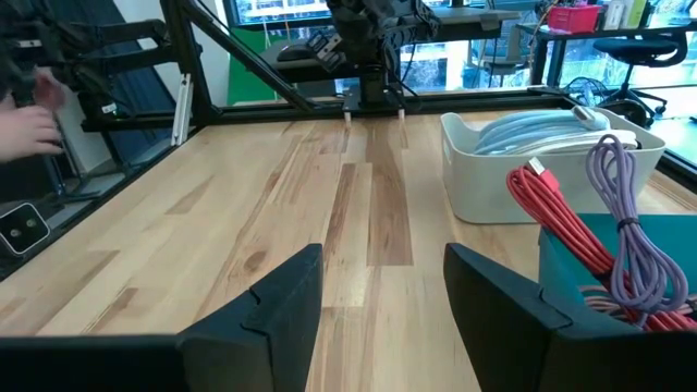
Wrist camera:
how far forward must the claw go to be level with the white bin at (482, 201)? 23.6cm
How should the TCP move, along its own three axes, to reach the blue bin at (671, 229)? right: 21.3cm; down: 5.3cm; forward: 12.8cm
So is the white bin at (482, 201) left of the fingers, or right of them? right
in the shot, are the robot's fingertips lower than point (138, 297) no
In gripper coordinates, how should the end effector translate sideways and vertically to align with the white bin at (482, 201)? right: 11.8cm; down: 7.5cm
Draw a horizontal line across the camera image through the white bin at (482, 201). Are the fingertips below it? yes
